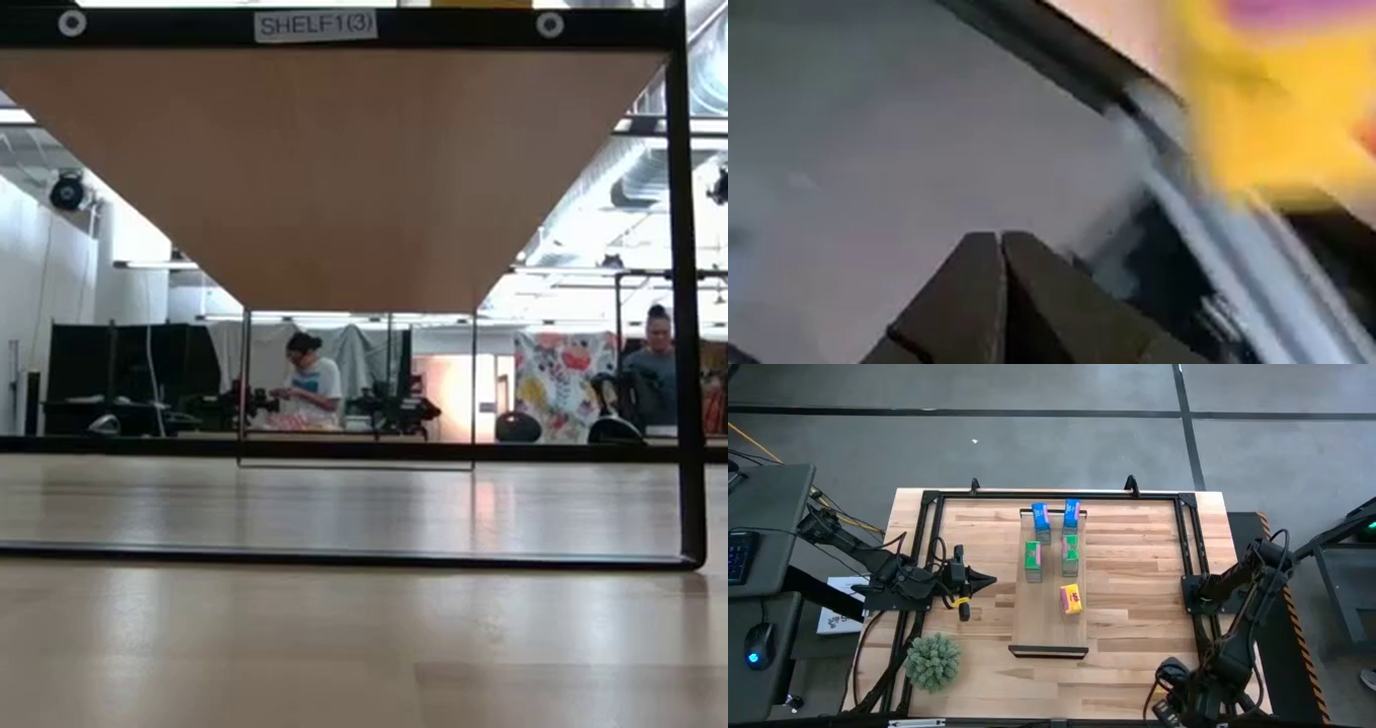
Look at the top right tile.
Query: How far does the camera sit from the spot at (x=1149, y=18) (cm)? Just the number.
Result: 24.1
Query: Give the depth of the spot at (x=1149, y=62) relative to the camera. In cm, please. Just the number.
Result: 25.0
Query: Could you tell me how far apart the spot at (x=993, y=255) and the spot at (x=1064, y=323) really are (cm)? Just the number.
Result: 2.0
Query: depth from camera for the spot at (x=1064, y=323)
In cm, please. Just the number.
Result: 7.9
Query: Need to know the nearer one: the spot at (x=993, y=255) or the spot at (x=1316, y=307).
Result: spot at (x=993, y=255)
Query: Please tell me the depth of the spot at (x=1270, y=67) as seen from the camera. In cm, please. Just the number.
Result: 11.2
Query: How far apart, point to point, are the spot at (x=1149, y=62) and the spot at (x=978, y=150) (cm)? Just the number.
Result: 7.0
Query: The spot at (x=1149, y=18) is how far from the spot at (x=1270, y=67) (cm)? Just the number.
Result: 13.4
